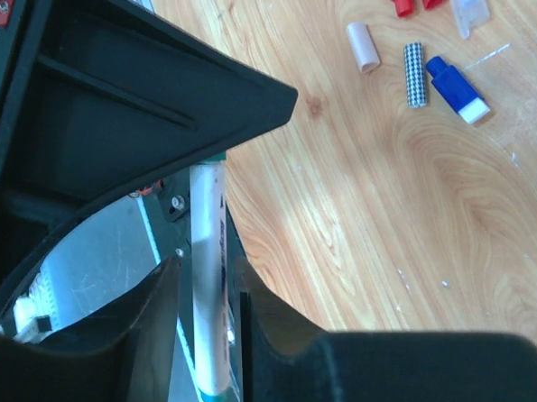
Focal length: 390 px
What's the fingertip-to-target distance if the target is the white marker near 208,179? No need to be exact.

3cm.

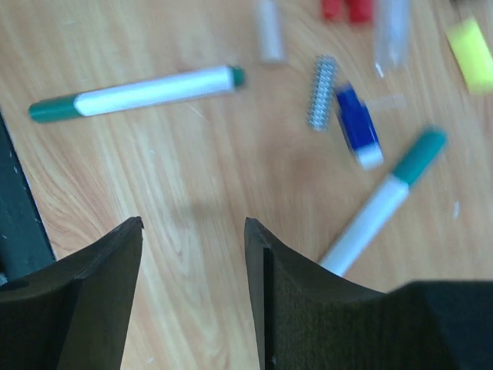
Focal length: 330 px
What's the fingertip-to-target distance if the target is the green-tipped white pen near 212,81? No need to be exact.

8cm.

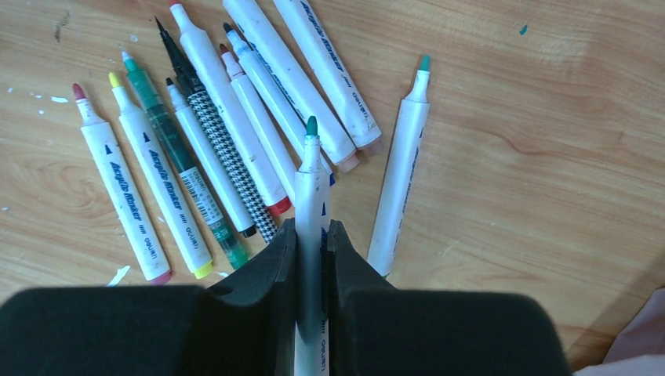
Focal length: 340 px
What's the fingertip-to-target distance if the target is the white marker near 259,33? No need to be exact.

9cm.

